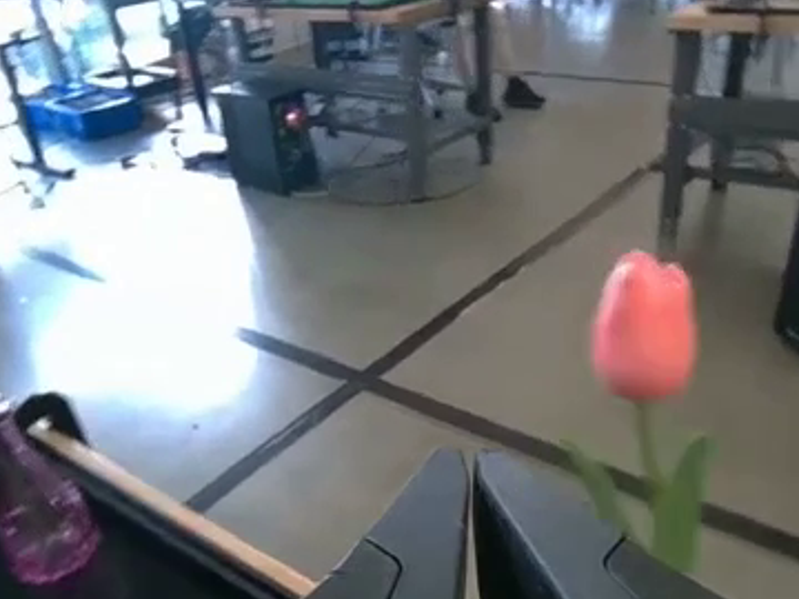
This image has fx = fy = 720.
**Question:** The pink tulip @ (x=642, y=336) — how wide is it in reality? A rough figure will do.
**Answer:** 0.03m

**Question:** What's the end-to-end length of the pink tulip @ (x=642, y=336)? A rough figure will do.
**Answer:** 0.05m

